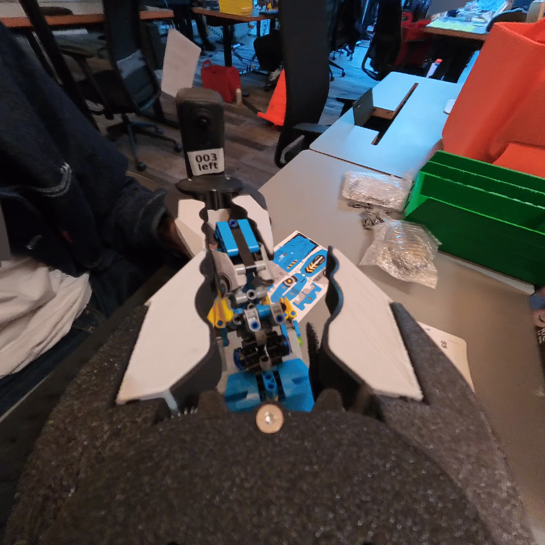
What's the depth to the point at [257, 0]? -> The depth is 288.3 centimetres.
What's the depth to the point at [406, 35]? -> The depth is 215.5 centimetres.
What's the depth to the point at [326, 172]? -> The depth is 62.3 centimetres.
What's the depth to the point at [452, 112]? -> The depth is 71.5 centimetres.
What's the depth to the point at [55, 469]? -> The depth is 4.7 centimetres.
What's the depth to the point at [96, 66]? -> The depth is 150.3 centimetres.
